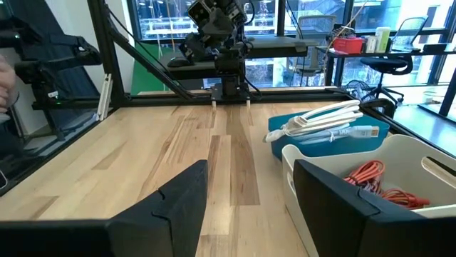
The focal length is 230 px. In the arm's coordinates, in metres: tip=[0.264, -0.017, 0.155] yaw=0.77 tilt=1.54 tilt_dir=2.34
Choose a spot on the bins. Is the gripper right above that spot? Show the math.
Bins: at (303, 203)
Spot straight below the gripper: below the image
Gap right in the image ≈ 0.018 m
Gap up in the image ≈ -0.019 m (measured in the arm's xy plane; from this camera angle, the point appears above the landing spot)
Image right, in the arm's axes = (cos(yaw), sin(yaw)) = (cos(0.77), sin(0.77)) = (0.718, 0.696)
Image up, in the arm's axes = (-sin(yaw), cos(yaw)) = (-0.696, 0.718)
Move = gap right × image right + gap up × image up = 0.018 × (0.718, 0.696) + (-0.019) × (-0.696, 0.718) = (0.026, -0.001) m
New position = tip + move = (0.264, -0.017) + (0.026, -0.001) = (0.290, -0.018) m
Distance to move = √(0.026² + (-0.001)²) = 0.026 m
Lined up (within 0.02 m)? 0.026 ≥ 0.02, so no
